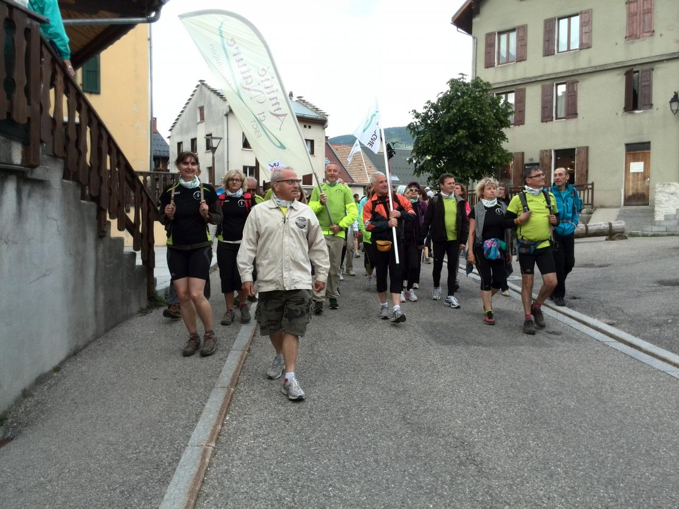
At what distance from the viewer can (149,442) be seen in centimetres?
394

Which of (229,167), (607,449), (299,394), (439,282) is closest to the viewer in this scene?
(607,449)

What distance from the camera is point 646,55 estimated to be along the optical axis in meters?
25.2

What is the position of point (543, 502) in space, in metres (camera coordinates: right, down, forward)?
(1.06, 1.30, 3.20)

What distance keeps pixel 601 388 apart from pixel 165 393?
3593 millimetres

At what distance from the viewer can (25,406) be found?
15.5 ft

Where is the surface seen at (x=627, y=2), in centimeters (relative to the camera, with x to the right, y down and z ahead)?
(1202, -1050, 2556)

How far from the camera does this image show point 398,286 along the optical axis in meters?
7.57

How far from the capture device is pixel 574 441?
4.00 m

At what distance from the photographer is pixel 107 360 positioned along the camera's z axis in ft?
19.0

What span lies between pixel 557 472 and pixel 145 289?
5.71m

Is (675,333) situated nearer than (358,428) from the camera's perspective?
No

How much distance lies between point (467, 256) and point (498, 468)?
4.69 m

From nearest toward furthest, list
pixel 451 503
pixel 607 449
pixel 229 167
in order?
pixel 451 503
pixel 607 449
pixel 229 167

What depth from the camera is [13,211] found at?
15.5 feet

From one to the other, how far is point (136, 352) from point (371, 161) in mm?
54840

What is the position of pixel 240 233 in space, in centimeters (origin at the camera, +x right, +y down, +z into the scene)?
(-119, -26, 738)

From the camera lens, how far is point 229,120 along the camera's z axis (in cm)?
4309

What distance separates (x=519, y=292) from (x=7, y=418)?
797 cm

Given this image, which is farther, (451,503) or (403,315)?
(403,315)

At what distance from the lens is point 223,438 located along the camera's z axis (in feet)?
13.2

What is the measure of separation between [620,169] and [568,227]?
1994cm

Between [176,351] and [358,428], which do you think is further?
[176,351]
